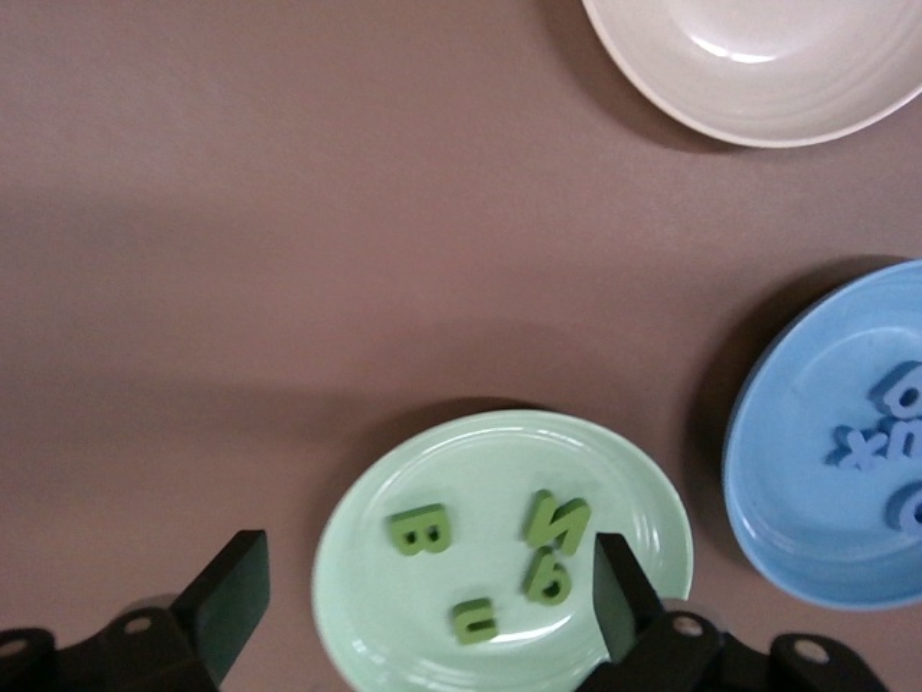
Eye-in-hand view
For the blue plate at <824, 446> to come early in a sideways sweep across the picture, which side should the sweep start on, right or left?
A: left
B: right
B: right
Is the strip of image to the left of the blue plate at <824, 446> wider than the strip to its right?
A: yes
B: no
A: yes
